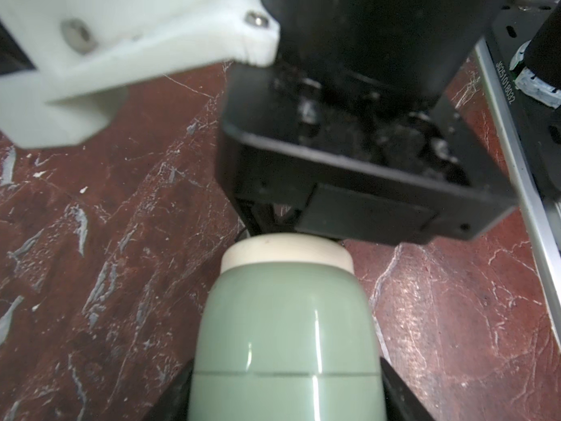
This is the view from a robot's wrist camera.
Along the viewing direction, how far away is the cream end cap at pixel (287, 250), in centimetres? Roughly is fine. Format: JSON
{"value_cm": 8}
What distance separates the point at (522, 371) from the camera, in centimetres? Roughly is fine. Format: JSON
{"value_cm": 13}
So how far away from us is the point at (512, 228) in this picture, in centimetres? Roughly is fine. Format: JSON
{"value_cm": 17}
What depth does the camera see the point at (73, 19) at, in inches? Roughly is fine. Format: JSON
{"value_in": 3}
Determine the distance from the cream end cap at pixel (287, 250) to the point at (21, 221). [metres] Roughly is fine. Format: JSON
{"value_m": 0.21}
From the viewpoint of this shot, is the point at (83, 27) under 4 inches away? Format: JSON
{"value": true}
